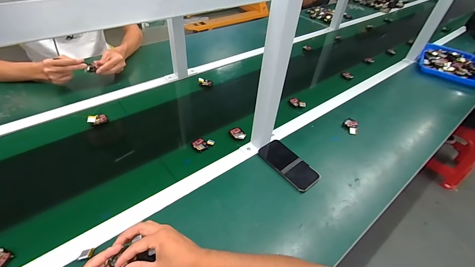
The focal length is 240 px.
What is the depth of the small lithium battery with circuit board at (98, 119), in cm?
70.0
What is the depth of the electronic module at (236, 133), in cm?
70.1
